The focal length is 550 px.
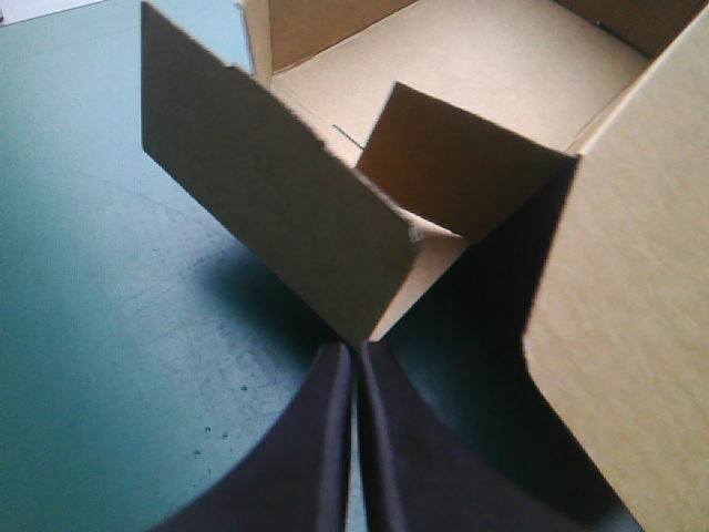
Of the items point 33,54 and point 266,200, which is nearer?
point 266,200

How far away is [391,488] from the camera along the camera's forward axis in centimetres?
6.8

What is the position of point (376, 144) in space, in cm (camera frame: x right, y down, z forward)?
(1.5, -5.6, 32.5)

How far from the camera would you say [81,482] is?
30.1 centimetres

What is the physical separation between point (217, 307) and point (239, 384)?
5.7 centimetres

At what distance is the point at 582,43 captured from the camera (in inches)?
20.68

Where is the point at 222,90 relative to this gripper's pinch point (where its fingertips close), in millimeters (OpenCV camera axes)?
(-65, -106, 154)

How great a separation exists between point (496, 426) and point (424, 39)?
31.4 centimetres

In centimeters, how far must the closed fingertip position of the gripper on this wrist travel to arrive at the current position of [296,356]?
24.1

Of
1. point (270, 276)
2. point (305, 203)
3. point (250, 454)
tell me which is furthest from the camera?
point (270, 276)

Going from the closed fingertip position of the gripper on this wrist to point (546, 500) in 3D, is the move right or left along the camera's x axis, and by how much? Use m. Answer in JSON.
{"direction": "right", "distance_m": 0.110}

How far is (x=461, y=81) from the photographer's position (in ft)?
1.482

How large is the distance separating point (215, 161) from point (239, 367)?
0.131 m

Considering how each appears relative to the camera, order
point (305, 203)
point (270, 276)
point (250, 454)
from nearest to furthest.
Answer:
point (250, 454), point (305, 203), point (270, 276)

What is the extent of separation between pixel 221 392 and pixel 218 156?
14.3cm

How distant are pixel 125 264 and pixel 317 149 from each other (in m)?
0.202

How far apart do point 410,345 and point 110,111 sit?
323 mm

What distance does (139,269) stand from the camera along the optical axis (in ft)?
1.255

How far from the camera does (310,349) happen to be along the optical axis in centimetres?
35.7

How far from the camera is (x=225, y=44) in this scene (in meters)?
0.540

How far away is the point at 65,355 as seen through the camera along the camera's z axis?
0.342 meters

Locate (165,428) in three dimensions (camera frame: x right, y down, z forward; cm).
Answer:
(-10.7, 11.0, 32.1)

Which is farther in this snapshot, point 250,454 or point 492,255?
point 492,255

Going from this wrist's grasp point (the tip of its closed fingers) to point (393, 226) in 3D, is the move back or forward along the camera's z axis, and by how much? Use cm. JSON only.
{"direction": "forward", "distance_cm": 12.4}

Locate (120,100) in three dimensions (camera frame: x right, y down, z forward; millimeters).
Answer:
(-201, -121, 482)

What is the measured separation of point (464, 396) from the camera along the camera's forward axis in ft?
1.140
